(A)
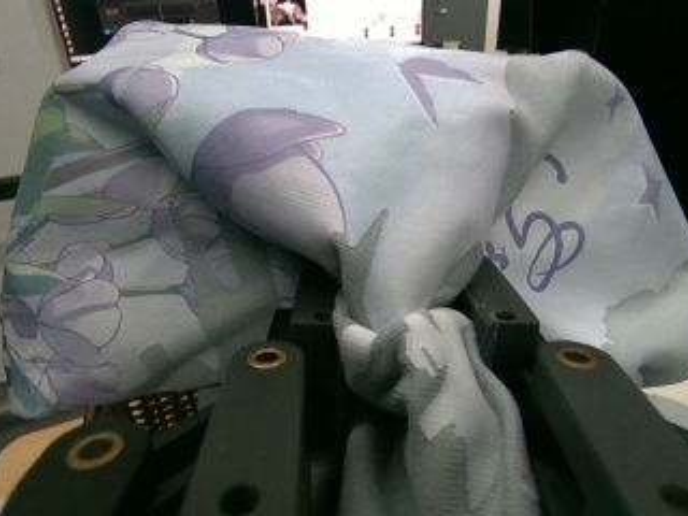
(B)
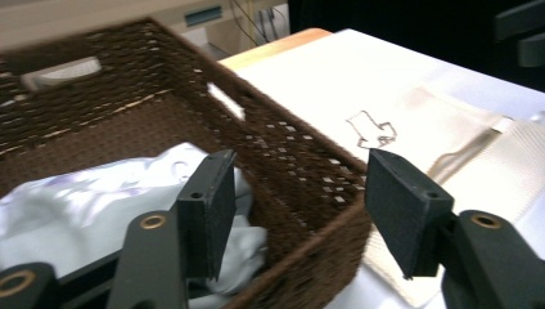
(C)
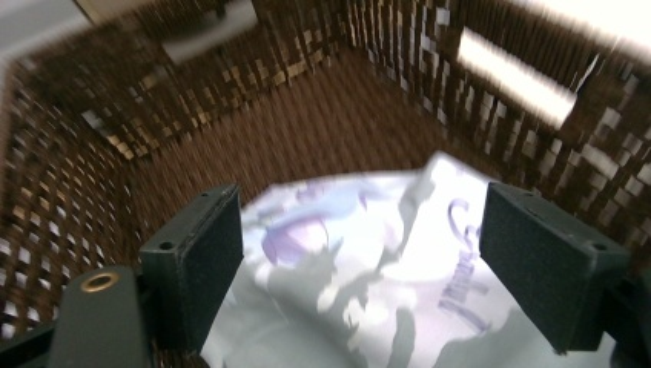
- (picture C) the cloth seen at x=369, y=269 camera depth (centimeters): 13
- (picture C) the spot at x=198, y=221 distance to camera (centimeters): 8
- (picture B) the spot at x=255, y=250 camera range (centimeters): 18
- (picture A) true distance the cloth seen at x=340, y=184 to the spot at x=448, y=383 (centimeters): 4
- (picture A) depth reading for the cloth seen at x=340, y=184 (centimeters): 9
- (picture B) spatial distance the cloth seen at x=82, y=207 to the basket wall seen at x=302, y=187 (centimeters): 15
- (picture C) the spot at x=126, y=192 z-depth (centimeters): 28
